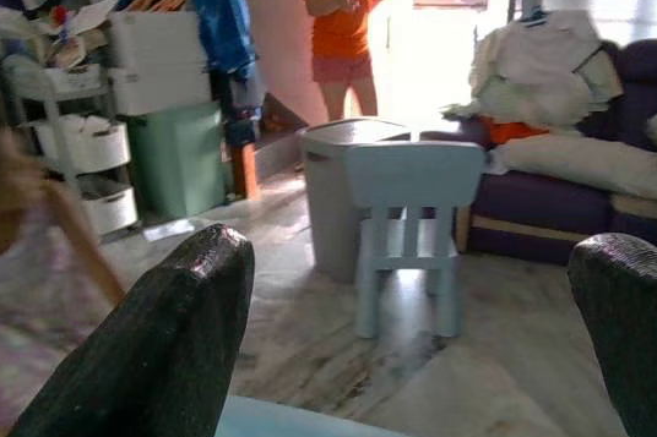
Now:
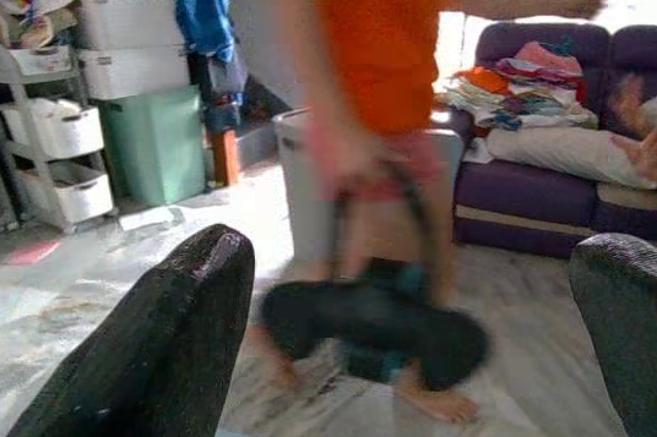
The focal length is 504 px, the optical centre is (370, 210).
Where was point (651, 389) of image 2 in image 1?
on the gripper
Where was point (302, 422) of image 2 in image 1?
hidden
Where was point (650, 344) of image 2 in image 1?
on the gripper
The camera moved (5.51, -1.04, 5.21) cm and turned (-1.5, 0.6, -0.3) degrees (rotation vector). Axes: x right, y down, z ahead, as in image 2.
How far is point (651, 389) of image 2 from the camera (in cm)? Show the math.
Match in image 1: it moves with the camera, so can't triangulate
Depth ≈ 7.8 cm
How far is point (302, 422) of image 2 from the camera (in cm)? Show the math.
Match in image 1: hidden, so can't triangulate
Depth ≈ 123.9 cm
